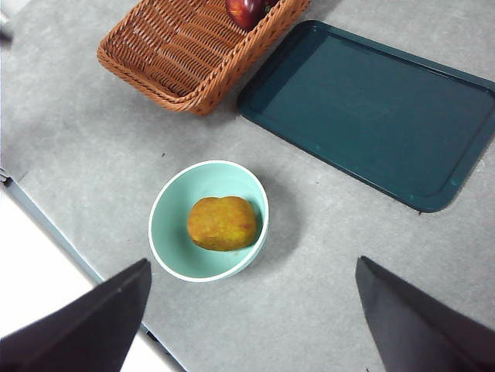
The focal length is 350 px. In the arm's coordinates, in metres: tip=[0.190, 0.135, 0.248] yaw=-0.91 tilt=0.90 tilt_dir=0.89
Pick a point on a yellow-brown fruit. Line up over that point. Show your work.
Yellow-brown fruit: at (222, 223)
Going straight down, the gripper lands at: (322, 333)
Error right in the picture ≈ -0.082 m
Error up in the picture ≈ 0.094 m
Picture right, in the arm's axes = (cos(yaw), sin(yaw)) = (cos(-0.91), sin(-0.91)) = (0.614, -0.790)
Picture up, in the arm's axes = (-sin(yaw), cos(yaw)) = (0.790, 0.614)
Move = error right × picture right + error up × picture up = -0.082 × (0.614, -0.790) + 0.094 × (0.790, 0.614) = (0.024, 0.122) m
Goal = tip + move = (0.190, 0.135) + (0.024, 0.122) = (0.214, 0.257) m
Length of the move = √(0.024² + 0.122²) = 0.124 m
Lined up already (within 0.02 m)? 0.124 ≥ 0.02, so no
